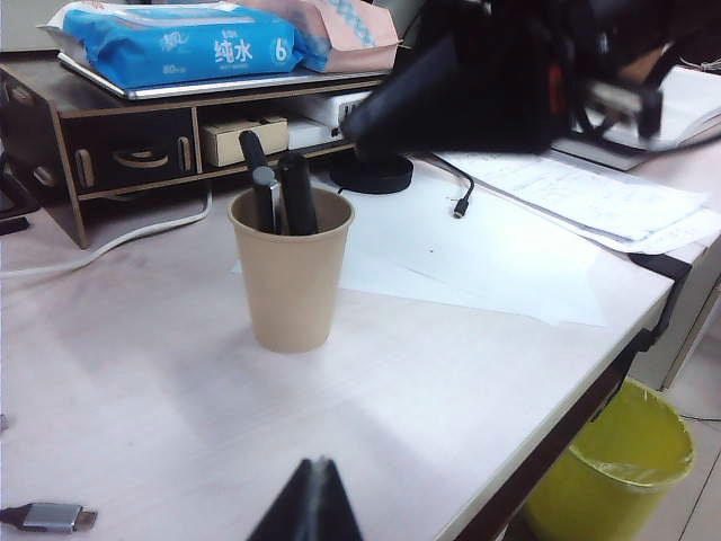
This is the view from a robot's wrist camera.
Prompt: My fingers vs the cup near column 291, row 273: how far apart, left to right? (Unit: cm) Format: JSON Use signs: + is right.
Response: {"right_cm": -3.8}

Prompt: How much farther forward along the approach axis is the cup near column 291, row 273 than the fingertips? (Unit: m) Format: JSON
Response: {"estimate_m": 0.192}

